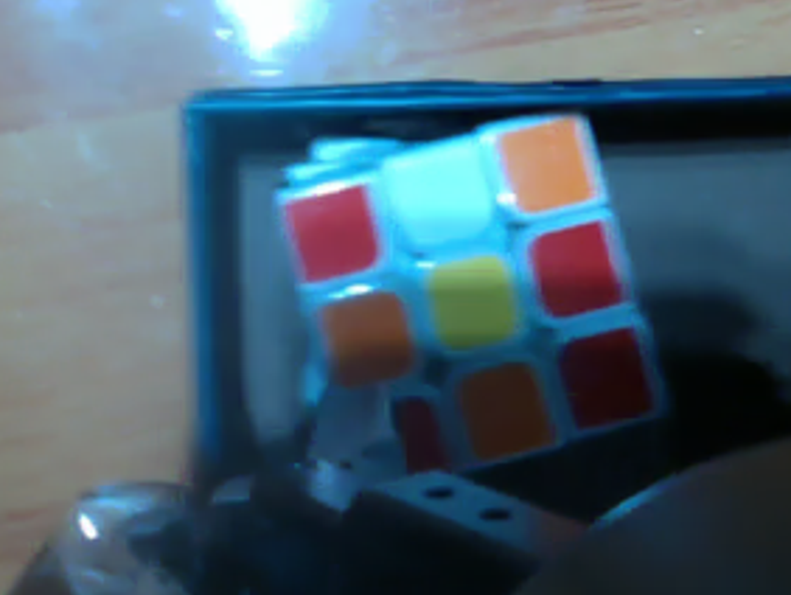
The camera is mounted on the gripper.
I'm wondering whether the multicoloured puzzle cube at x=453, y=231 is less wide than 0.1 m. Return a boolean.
True

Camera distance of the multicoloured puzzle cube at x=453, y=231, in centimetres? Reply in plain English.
Measured from the camera, the multicoloured puzzle cube at x=453, y=231 is 21.7 cm away.

